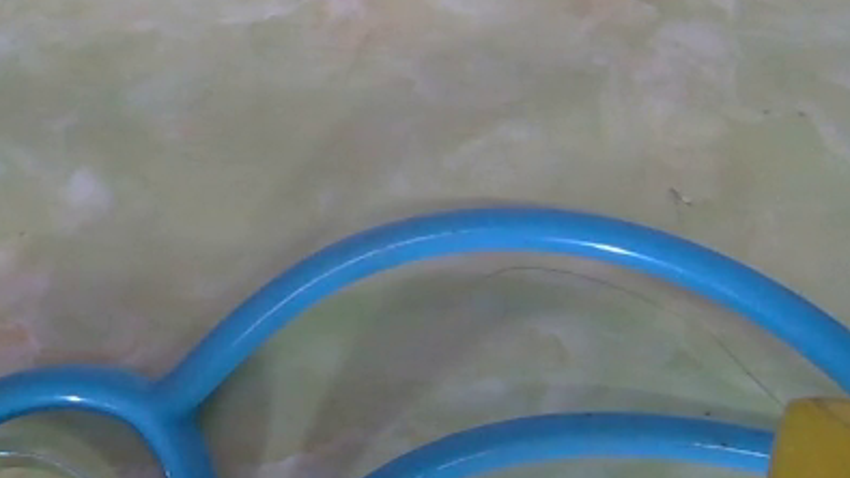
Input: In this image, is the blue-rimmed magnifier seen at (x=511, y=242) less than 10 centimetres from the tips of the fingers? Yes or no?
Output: Yes
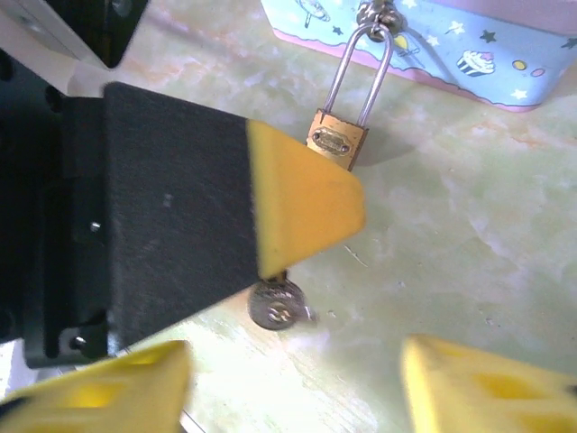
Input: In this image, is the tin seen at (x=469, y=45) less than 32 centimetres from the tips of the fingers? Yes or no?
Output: Yes
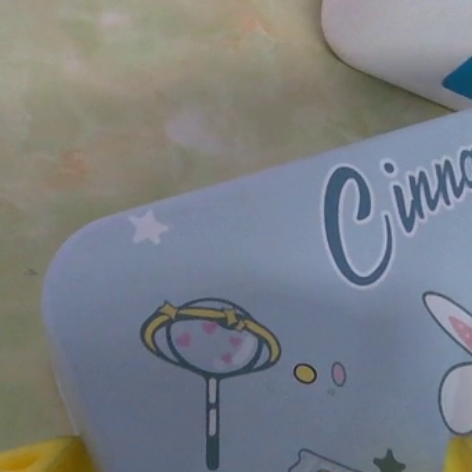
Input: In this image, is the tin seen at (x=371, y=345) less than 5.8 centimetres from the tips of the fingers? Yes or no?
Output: Yes
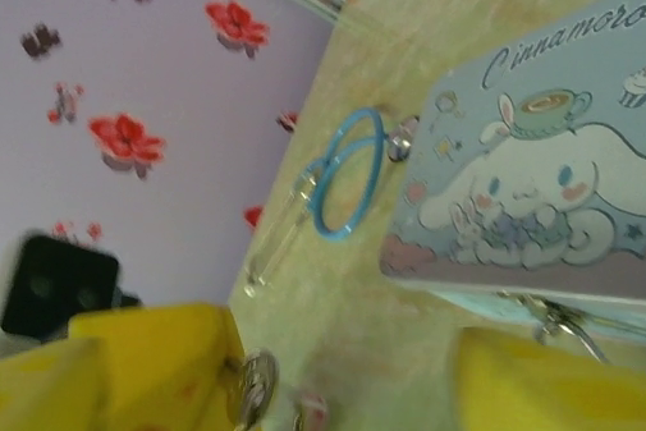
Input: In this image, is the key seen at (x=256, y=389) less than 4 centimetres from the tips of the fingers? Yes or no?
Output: Yes
